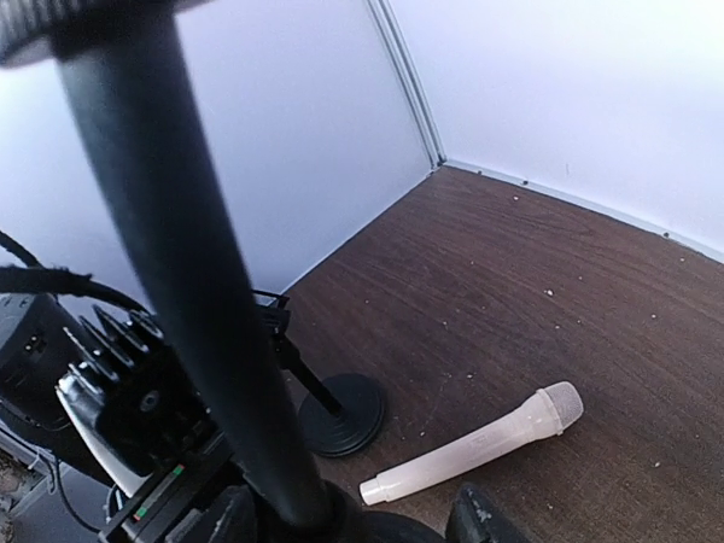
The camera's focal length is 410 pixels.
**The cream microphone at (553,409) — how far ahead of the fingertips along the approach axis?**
Around 19.6 centimetres forward.

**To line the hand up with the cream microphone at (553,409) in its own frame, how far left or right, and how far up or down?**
Move 18.9 centimetres to the right and 14.8 centimetres down.

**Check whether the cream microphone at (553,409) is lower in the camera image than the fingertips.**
No.

